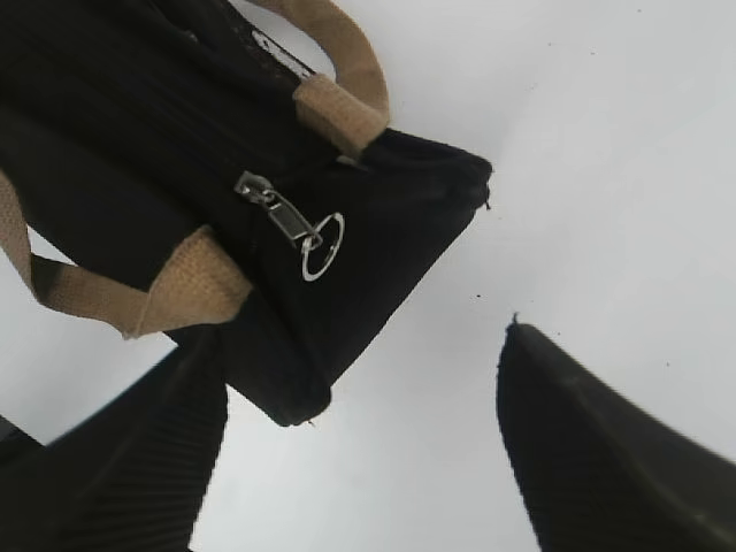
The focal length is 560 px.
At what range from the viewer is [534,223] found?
340 millimetres

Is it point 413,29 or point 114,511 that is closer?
point 114,511

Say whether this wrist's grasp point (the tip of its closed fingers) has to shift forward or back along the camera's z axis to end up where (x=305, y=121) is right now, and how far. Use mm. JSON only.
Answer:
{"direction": "forward", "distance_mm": 32}

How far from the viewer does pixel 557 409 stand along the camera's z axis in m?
0.091

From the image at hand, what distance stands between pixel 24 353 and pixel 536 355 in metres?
0.331

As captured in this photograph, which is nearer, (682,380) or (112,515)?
(112,515)

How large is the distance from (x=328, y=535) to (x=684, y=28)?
1.217 feet

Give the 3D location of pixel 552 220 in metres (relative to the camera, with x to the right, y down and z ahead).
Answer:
(0.110, -0.021, 0.341)

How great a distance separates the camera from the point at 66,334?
33.4 centimetres

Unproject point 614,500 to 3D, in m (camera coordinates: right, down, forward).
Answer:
(0.031, 0.031, 0.072)

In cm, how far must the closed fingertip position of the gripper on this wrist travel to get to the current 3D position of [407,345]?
22.0

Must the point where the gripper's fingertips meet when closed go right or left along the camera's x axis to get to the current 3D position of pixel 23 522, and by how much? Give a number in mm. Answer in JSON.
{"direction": "left", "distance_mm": 35}

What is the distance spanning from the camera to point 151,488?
0.081m

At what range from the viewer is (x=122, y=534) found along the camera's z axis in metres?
0.071

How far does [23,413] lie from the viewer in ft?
1.096

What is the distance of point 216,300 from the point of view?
159 millimetres

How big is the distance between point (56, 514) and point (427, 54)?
32.2 cm

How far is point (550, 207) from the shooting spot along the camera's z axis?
1.117 feet

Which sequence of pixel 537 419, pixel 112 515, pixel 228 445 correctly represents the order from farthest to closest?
pixel 228 445 → pixel 537 419 → pixel 112 515

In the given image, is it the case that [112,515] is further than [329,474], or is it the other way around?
[329,474]

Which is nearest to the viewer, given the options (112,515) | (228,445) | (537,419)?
(112,515)

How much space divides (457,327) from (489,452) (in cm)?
7.7

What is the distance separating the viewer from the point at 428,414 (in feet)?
1.110

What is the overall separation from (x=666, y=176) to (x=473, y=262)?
0.418 ft

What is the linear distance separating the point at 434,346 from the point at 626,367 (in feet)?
0.381

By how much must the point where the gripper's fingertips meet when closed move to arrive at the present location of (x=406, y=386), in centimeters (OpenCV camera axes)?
(2.3, 5.4, 21.7)

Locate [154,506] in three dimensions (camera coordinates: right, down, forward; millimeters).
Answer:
(-31, 36, 82)
